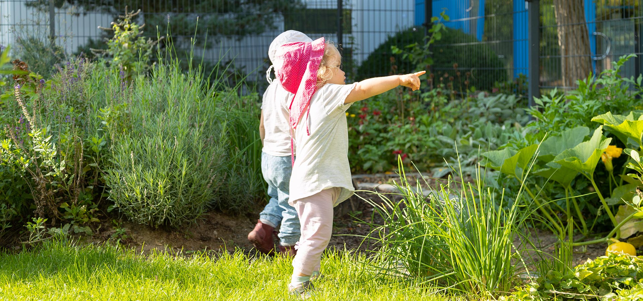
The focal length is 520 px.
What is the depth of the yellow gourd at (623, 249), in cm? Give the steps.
Edges: (606, 249), (635, 249)
Actual size ≈ 15.7 cm
Apparent size = 635 - 606 = 29 px
Depth = focal length × actual size / apparent size = 520 × 15.7 / 29 = 281.5 cm
